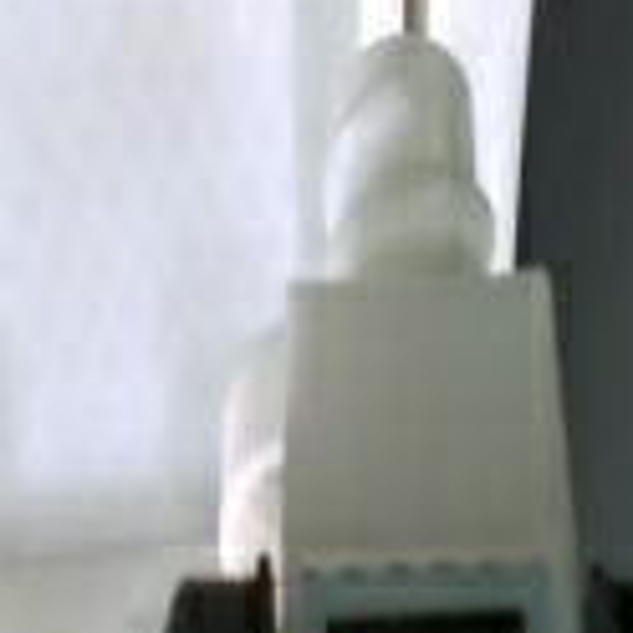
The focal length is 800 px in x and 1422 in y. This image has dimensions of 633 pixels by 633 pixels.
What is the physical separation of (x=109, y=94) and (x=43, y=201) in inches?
0.89

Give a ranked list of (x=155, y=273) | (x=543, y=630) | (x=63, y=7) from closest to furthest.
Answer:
1. (x=543, y=630)
2. (x=63, y=7)
3. (x=155, y=273)

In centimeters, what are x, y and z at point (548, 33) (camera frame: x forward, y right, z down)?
(19.1, 5.6, -3.9)

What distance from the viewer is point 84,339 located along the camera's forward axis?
207 mm

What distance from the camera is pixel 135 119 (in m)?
0.19

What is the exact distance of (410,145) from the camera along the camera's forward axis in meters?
0.09

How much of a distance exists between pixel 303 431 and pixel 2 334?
147 millimetres

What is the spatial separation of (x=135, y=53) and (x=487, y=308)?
0.13 m

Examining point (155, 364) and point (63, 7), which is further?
point (155, 364)

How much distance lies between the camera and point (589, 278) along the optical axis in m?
0.21

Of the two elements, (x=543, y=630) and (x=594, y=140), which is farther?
(x=594, y=140)

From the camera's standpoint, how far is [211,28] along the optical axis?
0.608ft

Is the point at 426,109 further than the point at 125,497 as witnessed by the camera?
No

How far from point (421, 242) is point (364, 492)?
1.7 centimetres

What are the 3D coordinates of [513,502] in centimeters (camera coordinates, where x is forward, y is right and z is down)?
(7.5, 1.8, 1.0)

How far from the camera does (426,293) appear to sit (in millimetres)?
81

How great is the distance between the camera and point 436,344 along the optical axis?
0.261 feet

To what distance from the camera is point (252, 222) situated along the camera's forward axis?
0.20 meters

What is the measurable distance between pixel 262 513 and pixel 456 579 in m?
0.14

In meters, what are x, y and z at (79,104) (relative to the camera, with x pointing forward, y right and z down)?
(0.189, -0.055, -0.028)

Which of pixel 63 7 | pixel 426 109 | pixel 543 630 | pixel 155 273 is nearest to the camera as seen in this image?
pixel 543 630

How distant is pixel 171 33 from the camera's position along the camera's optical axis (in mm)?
185
